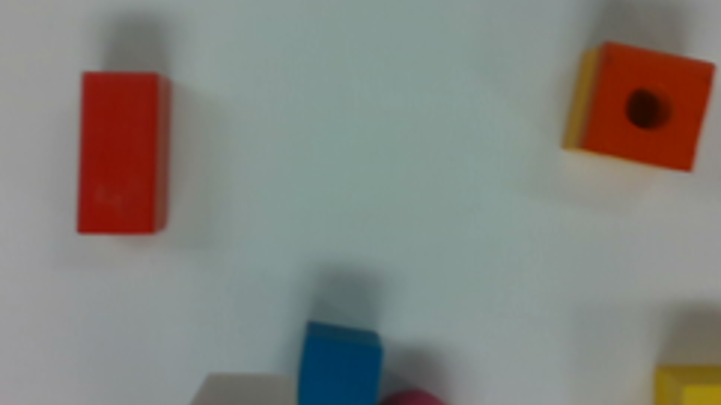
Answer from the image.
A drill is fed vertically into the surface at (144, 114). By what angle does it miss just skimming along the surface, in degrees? Approx. 87 degrees
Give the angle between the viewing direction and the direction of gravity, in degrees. Approx. 4 degrees
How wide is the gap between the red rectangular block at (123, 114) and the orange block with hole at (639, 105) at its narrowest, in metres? Approx. 0.15 m
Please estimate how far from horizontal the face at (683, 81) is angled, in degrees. Approx. 2 degrees
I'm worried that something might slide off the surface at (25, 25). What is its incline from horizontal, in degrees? Approx. 0 degrees
